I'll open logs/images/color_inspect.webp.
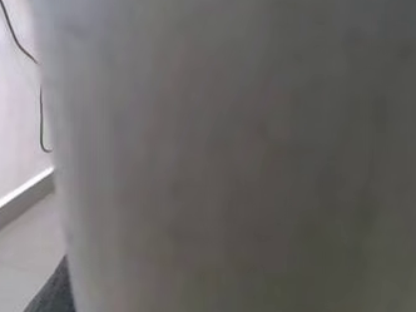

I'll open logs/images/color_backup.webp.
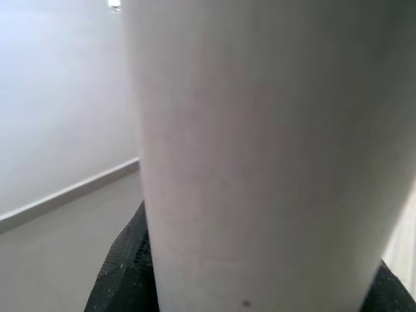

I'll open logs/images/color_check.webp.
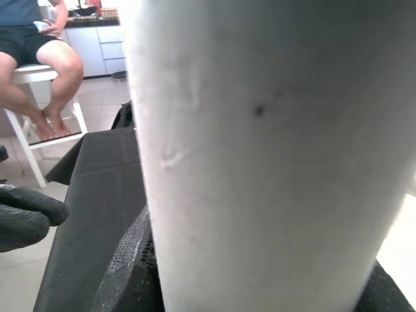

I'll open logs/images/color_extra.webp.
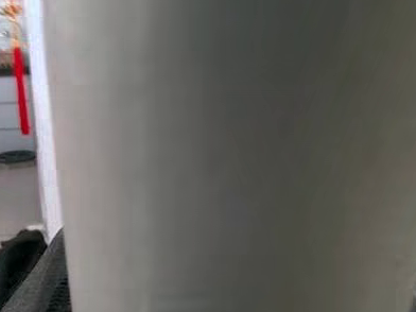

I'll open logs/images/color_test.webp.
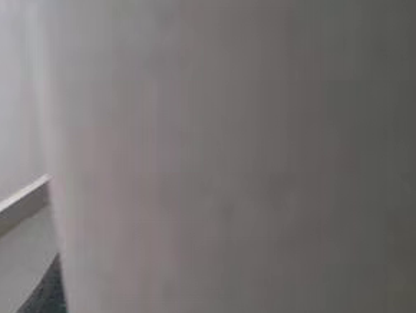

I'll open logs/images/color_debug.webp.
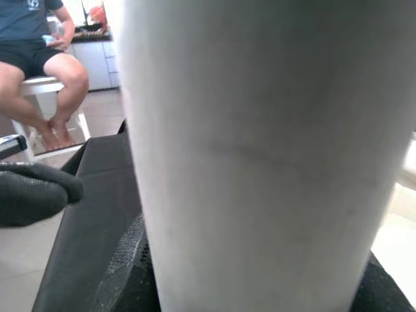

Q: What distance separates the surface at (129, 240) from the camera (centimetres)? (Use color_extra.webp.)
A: 6.1 centimeters
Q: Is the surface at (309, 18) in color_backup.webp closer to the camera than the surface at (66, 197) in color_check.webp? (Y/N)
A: Y
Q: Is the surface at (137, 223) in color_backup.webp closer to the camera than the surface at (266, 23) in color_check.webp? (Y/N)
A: N
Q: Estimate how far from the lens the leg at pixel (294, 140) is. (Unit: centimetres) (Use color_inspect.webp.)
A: 5.9 centimeters
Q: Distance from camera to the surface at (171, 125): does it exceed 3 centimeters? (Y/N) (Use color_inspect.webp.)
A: Y
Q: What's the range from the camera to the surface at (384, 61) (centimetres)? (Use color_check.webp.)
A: 4.8 centimeters
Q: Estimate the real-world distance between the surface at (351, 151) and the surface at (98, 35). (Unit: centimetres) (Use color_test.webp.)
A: 2.8 centimeters
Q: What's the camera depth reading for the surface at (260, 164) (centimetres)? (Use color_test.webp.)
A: 5.7 centimeters
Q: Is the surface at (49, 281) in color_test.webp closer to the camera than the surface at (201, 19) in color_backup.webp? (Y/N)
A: N
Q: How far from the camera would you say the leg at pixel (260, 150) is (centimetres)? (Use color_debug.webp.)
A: 5.2 centimeters
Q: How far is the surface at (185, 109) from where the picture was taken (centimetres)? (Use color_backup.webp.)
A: 5.6 centimeters
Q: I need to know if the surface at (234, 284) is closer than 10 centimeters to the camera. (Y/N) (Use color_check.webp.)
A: Y
